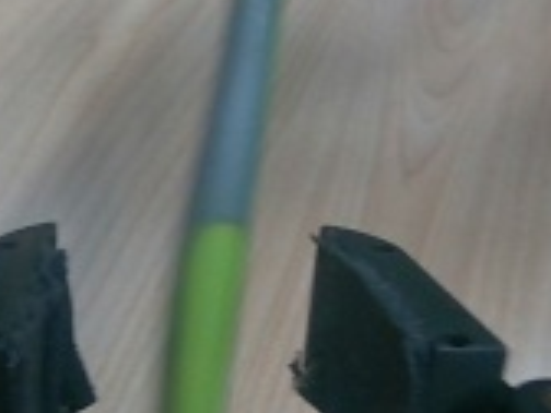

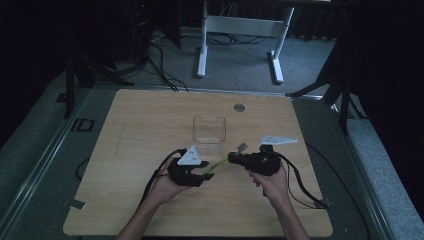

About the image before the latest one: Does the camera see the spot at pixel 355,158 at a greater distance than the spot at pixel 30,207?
yep
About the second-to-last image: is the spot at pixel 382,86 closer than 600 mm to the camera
yep
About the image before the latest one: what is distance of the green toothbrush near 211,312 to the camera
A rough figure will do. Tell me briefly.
I'd say 206 mm.
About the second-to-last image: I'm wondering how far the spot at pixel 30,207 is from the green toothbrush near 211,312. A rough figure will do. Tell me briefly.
Best guess: 67 mm.
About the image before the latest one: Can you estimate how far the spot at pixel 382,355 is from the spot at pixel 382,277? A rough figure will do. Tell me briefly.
I get 11 mm.
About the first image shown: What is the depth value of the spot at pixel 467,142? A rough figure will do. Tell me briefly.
That's 278 mm.
